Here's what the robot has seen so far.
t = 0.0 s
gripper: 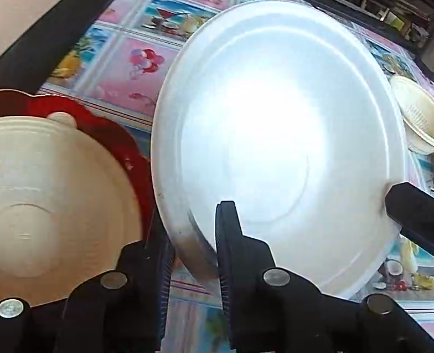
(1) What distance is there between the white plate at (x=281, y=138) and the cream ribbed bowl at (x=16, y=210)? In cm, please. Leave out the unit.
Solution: 16.5
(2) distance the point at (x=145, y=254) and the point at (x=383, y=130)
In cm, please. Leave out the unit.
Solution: 14.8
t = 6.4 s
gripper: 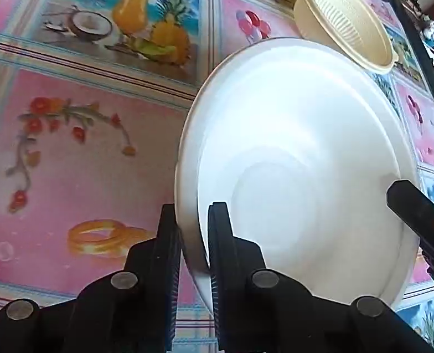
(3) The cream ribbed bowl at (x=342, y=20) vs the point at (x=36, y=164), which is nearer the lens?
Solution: point at (x=36, y=164)
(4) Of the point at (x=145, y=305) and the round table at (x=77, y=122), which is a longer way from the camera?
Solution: round table at (x=77, y=122)
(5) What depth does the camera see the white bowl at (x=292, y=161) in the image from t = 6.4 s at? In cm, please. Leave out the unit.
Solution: 19.1
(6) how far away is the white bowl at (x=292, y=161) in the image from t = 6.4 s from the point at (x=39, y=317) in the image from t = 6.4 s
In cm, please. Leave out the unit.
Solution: 15.5
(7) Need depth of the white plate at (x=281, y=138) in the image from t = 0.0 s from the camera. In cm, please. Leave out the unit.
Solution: 17.9
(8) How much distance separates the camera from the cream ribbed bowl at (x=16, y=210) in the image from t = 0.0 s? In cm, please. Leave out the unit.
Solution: 18.7
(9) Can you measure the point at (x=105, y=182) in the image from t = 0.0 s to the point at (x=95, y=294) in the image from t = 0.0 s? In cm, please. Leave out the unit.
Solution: 13.3
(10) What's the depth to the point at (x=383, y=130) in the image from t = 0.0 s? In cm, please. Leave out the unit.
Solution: 17.6
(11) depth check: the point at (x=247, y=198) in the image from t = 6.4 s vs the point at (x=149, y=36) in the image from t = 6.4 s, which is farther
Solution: point at (x=149, y=36) in the image from t = 6.4 s
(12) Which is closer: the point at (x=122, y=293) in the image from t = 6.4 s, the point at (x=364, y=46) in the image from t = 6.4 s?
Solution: point at (x=122, y=293) in the image from t = 6.4 s
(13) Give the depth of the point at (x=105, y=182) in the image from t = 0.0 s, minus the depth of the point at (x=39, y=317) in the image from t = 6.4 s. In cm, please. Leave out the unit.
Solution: 13.4
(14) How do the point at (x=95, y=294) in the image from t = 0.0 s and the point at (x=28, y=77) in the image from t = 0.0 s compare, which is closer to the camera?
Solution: point at (x=95, y=294) in the image from t = 0.0 s
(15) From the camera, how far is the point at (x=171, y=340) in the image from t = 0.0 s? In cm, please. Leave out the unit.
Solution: 20.6
